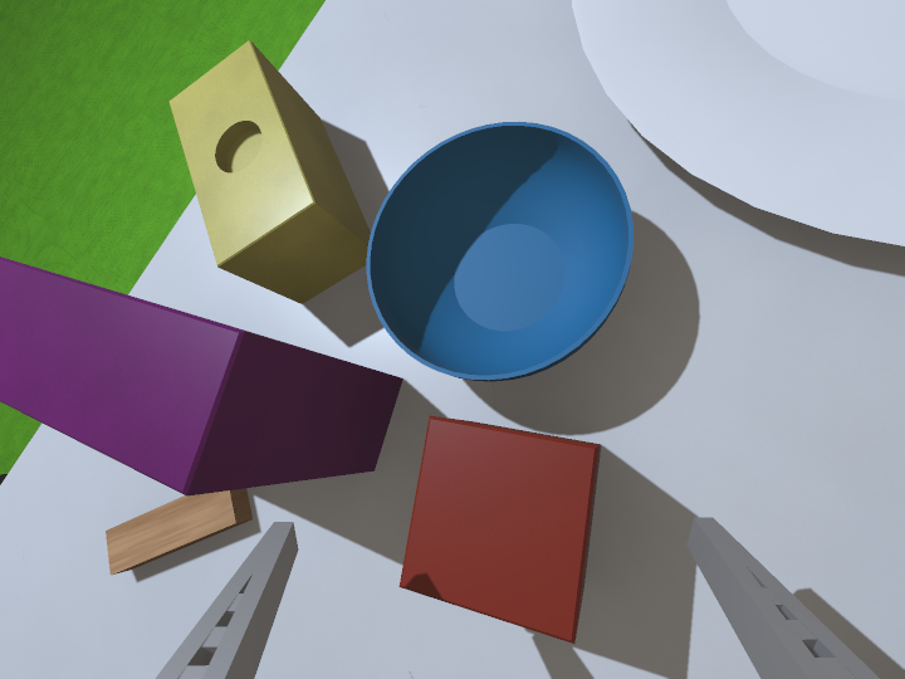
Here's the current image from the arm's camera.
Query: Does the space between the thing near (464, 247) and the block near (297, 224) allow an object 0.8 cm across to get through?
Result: yep
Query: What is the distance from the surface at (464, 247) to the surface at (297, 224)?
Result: about 6.5 cm
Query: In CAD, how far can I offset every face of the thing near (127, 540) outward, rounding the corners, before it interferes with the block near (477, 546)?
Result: about 9.1 cm
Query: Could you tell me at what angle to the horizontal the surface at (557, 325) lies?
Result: about 35°
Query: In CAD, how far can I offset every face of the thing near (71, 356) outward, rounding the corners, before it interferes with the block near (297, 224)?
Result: about 1.9 cm
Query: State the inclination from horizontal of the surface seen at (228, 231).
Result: about 0°
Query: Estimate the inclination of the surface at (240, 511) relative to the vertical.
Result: about 1°
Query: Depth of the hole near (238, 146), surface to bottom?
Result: about 0.6 cm
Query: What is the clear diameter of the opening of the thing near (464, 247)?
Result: about 8.7 cm
